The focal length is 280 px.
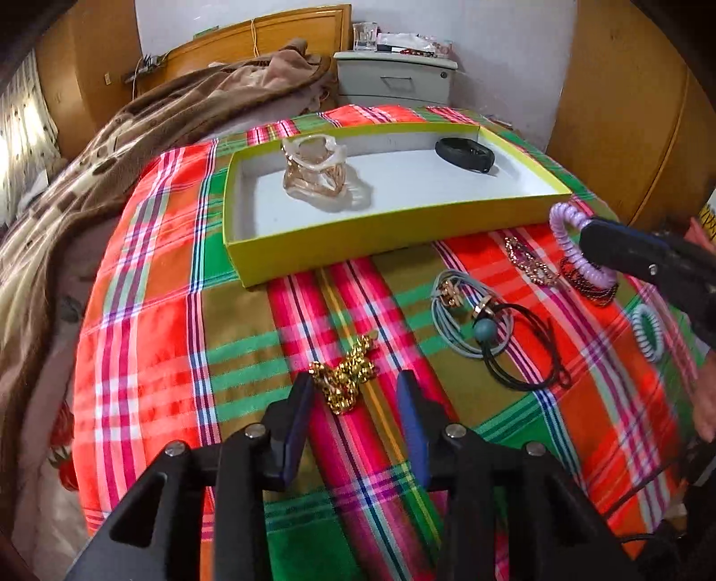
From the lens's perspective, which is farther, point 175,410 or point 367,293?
point 367,293

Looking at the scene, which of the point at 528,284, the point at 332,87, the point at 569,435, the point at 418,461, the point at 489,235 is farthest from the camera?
the point at 332,87

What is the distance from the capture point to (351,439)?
0.368 feet

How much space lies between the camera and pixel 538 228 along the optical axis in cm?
19.4

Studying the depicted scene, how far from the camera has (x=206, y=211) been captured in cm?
20.7

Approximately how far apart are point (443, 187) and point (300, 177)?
0.122 metres

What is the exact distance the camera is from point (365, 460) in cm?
10.7

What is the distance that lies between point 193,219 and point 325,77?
0.901 metres

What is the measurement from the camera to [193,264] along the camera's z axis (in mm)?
171

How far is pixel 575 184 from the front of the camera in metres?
0.254

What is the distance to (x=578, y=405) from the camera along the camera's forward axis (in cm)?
10.8

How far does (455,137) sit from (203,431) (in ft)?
1.158

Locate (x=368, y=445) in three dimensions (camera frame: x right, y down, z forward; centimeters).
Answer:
(0.6, 6.1, 11.0)

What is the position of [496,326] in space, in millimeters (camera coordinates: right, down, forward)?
(74, 10, 130)

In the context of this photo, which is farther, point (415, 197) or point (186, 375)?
point (415, 197)

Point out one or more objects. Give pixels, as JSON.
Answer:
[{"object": "gold chain", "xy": [347, 378]}]

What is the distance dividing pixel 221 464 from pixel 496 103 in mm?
1504

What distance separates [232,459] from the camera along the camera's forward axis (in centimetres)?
6.3
